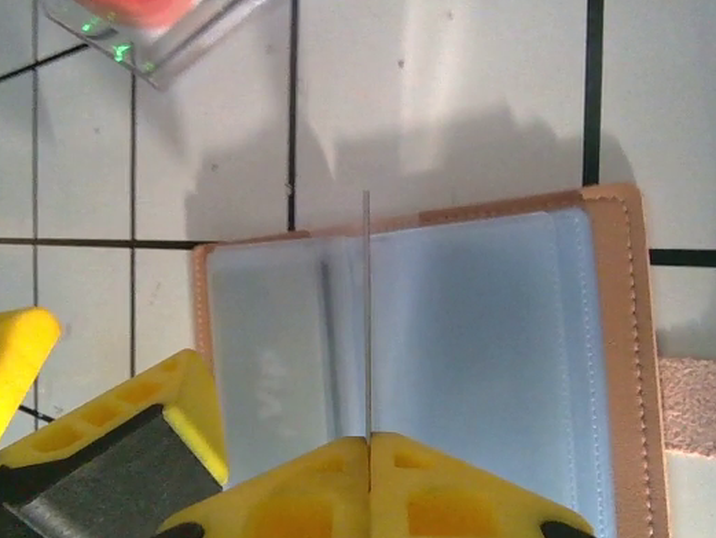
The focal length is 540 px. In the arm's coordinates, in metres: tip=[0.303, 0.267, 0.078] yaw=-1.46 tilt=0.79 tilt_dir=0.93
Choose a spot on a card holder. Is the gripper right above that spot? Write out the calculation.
Card holder: pixel (494, 330)
Spot straight below the gripper: (503, 404)
Gap right in the image ≈ -0.002 m
Gap up in the image ≈ 0.018 m
Image right, in the arm's axes = (cos(yaw), sin(yaw)) = (cos(-1.46), sin(-1.46)) = (0.111, -0.994)
Image up, in the arm's axes = (-sin(yaw), cos(yaw)) = (0.994, 0.111)
Move = gap right · image right + gap up · image up = -0.002 · (0.111, -0.994) + 0.018 · (0.994, 0.111) = (0.018, 0.004) m
Goal = tip + move = (0.303, 0.267) + (0.018, 0.004) = (0.321, 0.271) m
Length of the move = √(0.018² + 0.004²) = 0.018 m
Lined up (within 0.02 m)? 0.018 < 0.02, so yes
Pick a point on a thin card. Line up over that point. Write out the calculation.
Thin card: pixel (367, 315)
Spot straight below the gripper: (503, 404)
Gap right in the image ≈ -0.039 m
Gap up in the image ≈ 0.022 m
Image right, in the arm's axes = (cos(yaw), sin(yaw)) = (cos(-1.46), sin(-1.46)) = (0.111, -0.994)
Image up, in the arm's axes = (-sin(yaw), cos(yaw)) = (0.994, 0.111)
Move = gap right · image right + gap up · image up = -0.039 · (0.111, -0.994) + 0.022 · (0.994, 0.111) = (0.018, 0.041) m
Goal = tip + move = (0.303, 0.267) + (0.018, 0.041) = (0.321, 0.308) m
Length of the move = √(0.018² + 0.041²) = 0.045 m
Already lined up (within 0.02 m)? 0.045 ≥ 0.02, so no
